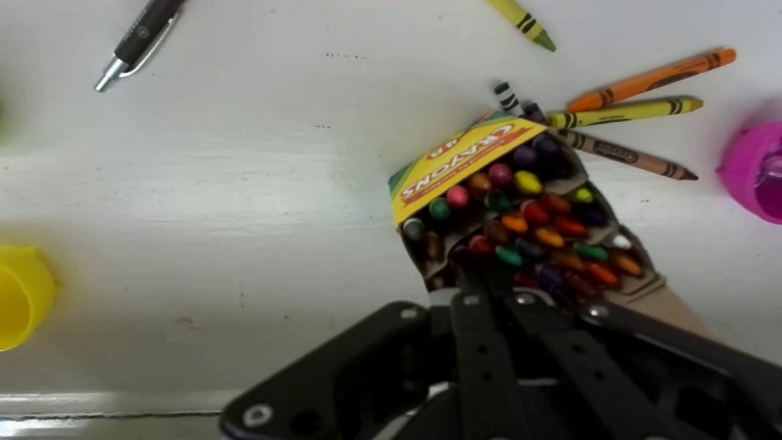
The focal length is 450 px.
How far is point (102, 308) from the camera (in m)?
0.28
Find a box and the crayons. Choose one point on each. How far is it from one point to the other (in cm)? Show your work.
Box: pixel (464, 165), depth ~ 19.2 cm
Crayons: pixel (629, 113), depth ~ 25.1 cm
Gap across the image ~ 10.8 cm
Depth gap = 25.1 - 19.2 = 5.9 cm
Distance = sqrt(gap across the image**2 + depth gap**2) = sqrt(10.8**2 + 5.9**2) = 12.3 cm
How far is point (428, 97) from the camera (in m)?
0.25
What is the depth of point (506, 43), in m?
0.24
